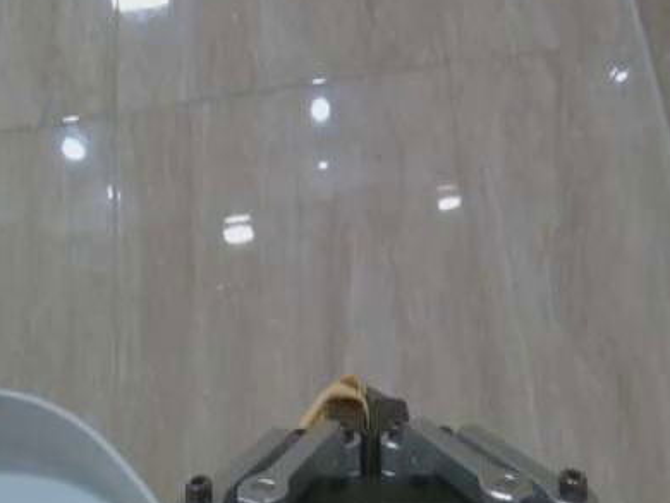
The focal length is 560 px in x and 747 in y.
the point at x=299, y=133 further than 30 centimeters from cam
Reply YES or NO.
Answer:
YES
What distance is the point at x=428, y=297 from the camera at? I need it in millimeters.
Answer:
636 millimeters
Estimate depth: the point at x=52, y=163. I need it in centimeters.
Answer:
69.8 centimeters
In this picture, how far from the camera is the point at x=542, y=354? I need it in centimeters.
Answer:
61.5 centimeters
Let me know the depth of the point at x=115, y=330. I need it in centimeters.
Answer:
64.1 centimeters
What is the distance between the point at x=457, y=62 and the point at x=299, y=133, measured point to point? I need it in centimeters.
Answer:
21.3 centimeters
